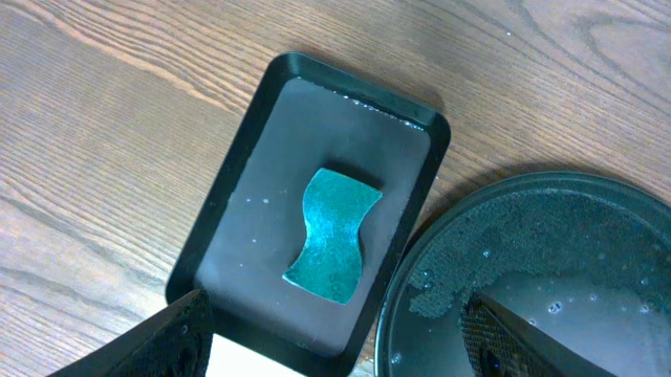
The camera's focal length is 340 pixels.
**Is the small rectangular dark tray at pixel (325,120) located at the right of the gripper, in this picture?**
No

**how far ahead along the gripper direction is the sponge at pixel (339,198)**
Around 217 millimetres

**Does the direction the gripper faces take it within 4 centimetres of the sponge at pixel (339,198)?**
No

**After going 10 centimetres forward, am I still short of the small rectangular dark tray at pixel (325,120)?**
Yes

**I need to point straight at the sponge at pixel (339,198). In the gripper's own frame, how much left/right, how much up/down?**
Right: 2 millimetres, then down: 79 millimetres

